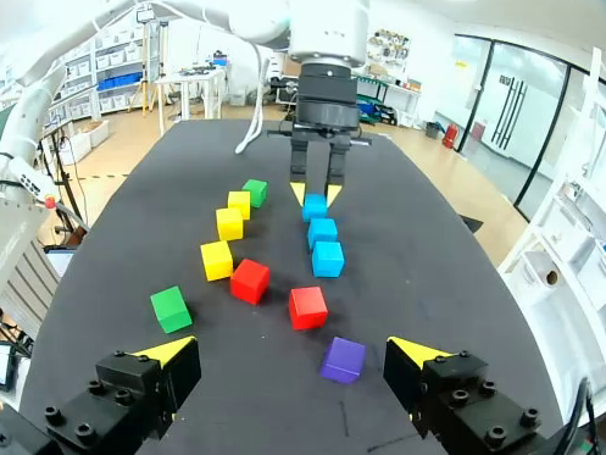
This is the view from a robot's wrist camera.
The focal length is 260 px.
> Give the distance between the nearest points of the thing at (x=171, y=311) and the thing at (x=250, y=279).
5.1 cm.
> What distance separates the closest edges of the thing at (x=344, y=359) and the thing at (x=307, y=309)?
2.7 cm.
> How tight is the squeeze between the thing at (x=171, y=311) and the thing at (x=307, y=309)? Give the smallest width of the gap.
9.6 cm.
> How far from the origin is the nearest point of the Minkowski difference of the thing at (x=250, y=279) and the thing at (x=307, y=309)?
2.8 cm.
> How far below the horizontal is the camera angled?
39 deg.
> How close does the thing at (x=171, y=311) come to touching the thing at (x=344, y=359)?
12.6 cm.
